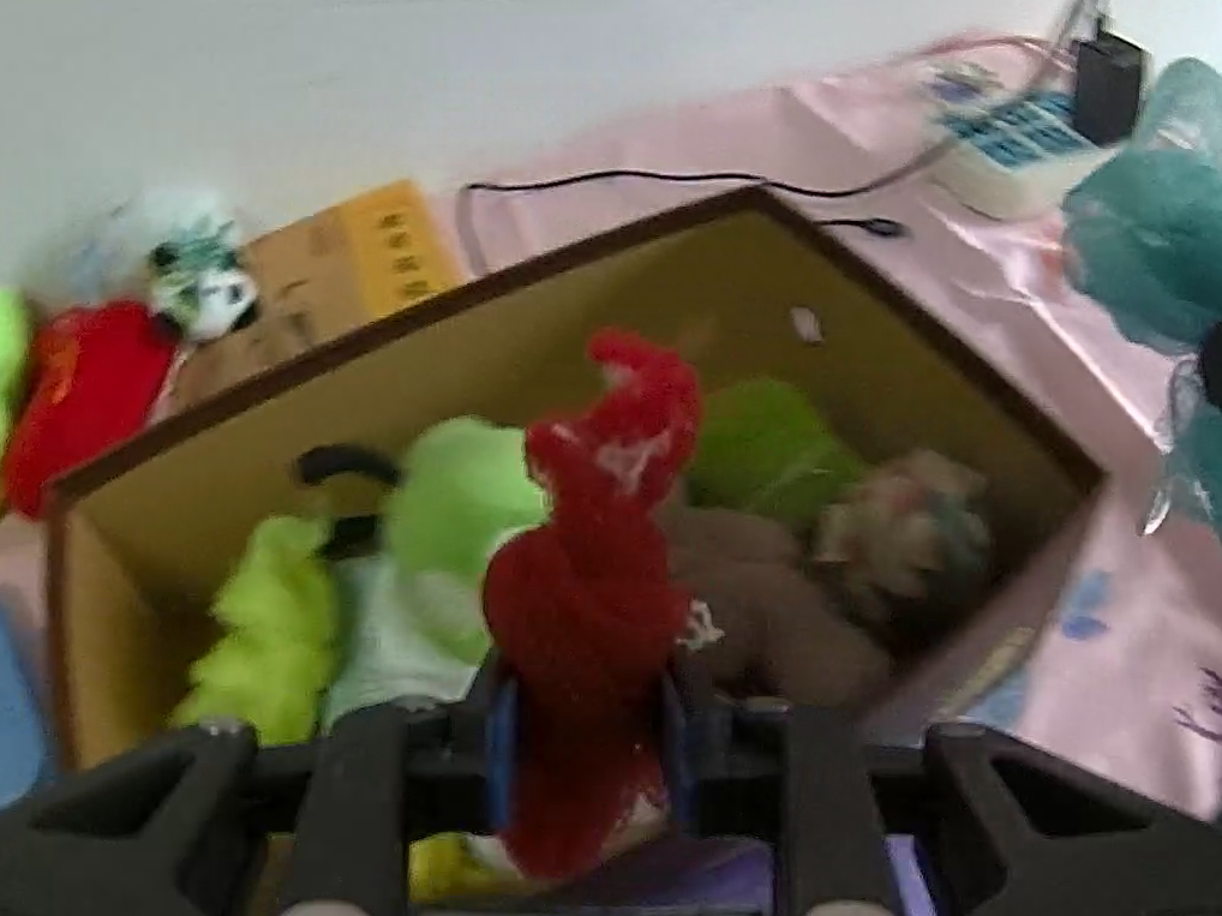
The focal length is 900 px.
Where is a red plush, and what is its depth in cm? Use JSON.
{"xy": [586, 616], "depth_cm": 13.7}
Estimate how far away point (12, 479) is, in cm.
43.5
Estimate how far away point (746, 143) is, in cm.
60.3
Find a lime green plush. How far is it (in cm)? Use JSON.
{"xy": [265, 676], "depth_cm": 31.2}
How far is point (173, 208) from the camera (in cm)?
50.0
